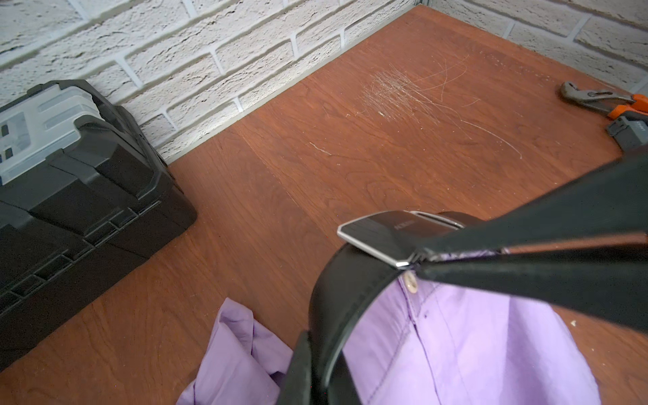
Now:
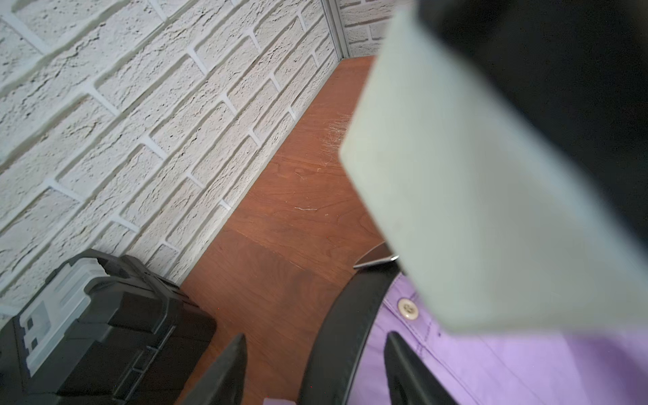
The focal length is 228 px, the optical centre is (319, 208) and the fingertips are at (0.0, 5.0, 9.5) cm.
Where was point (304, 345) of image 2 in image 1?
[275, 270]
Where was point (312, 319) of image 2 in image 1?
[289, 251]
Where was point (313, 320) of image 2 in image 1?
[290, 253]
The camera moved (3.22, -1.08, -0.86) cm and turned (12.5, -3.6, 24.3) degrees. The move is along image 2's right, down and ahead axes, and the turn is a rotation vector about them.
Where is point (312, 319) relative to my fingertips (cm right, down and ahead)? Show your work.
Same point in image 1: (289, 251)
Lens distortion: small
With the camera's turn undone = (289, 251) rotated by (-12.5, 3.6, -24.3) degrees = (334, 310)
Parallax in x = 334 - 312 = 22 px
Pixels from centre = 334 - 319 = 15 px
Depth = (focal length * move right - pixels from centre * move ahead) / parallax = (228 * 3.22 - 15 * (-0.86)) / 22 = (734.16 - (-12.9)) / 22 = 747.06 / 22 = 34.0 cm
Right of the camera: about -1.0 cm
Down from the camera: about 15.5 cm
Offset = (right, down, depth) - fingertips = (-1.0, 15.5, 34.0) - (0.0, 5.0, 9.5) = (-1.0, 10.5, 24.5) cm
If I closed now, would that point be between the fingertips? no
